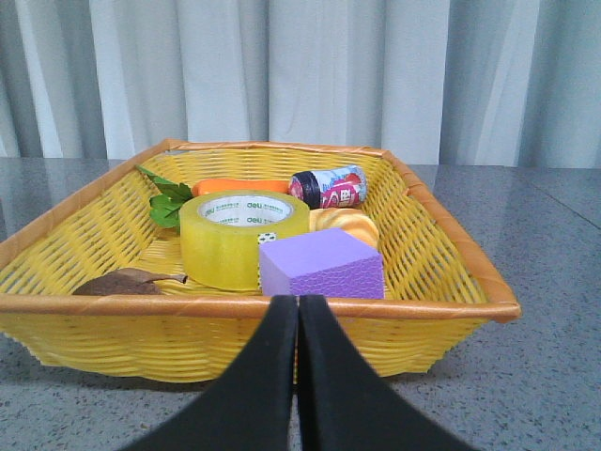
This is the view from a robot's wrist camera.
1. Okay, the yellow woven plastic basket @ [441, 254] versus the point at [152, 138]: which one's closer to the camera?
The yellow woven plastic basket @ [441, 254].
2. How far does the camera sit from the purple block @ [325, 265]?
Roughly 10.2 inches.
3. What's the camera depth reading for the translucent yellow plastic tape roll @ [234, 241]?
Roughly 13.4 inches.
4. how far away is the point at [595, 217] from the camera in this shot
Roughly 21.2 inches.
